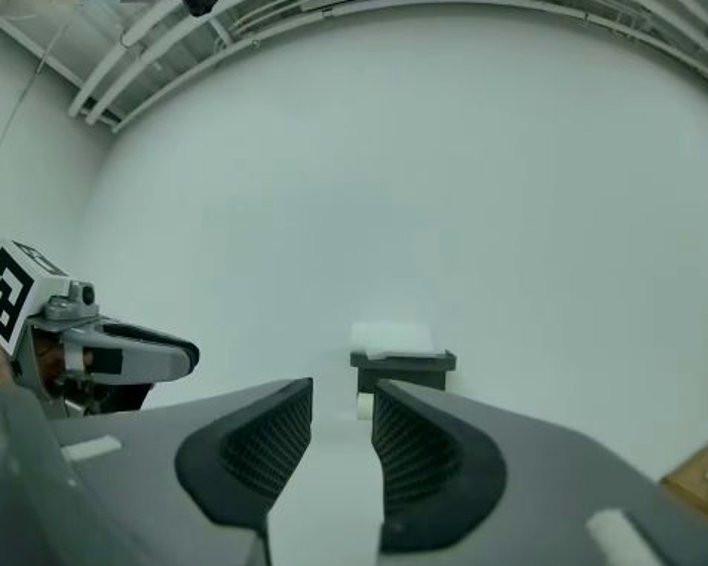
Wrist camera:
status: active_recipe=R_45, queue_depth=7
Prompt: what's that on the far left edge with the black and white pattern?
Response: It's a white cube with black square marker patterns, mounted on another gripper.

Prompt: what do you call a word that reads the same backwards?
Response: a palindrome

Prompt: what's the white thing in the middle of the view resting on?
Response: a dark grey bin or box

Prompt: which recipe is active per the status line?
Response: The active recipe is R_45.

Prompt: What's the distance to the point at (397,339) from the camera position?
Response: 34.7 cm

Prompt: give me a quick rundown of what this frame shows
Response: A gripper's two open jaws with black textured pads point toward a white item on a dark container against a plain pale wall, with a second gripper at the left and pipes along the ceiling.

